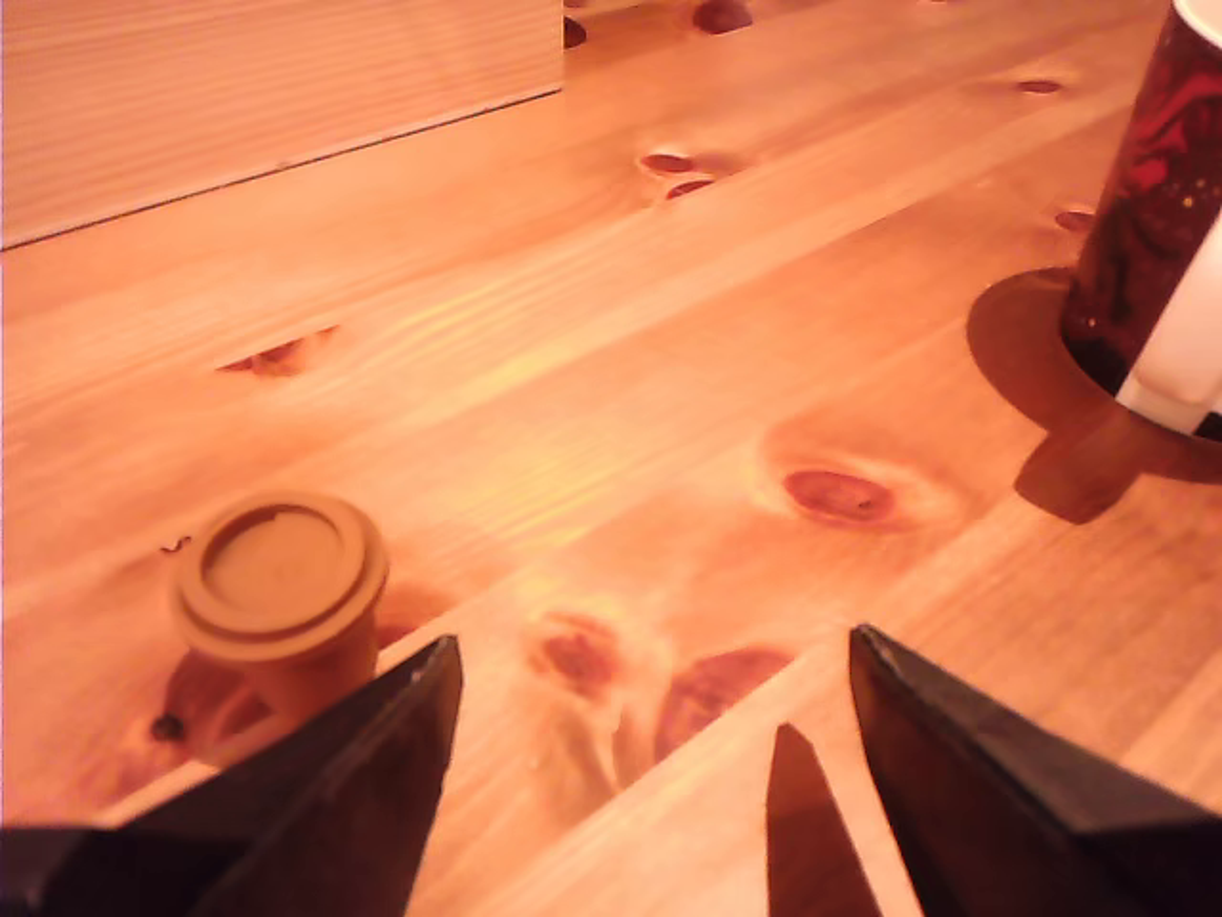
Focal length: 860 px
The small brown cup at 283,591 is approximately 32 millimetres in width.
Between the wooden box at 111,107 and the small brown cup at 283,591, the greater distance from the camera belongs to the wooden box.
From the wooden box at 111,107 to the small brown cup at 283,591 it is 171 millimetres.
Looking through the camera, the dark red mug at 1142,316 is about 190 millimetres away.
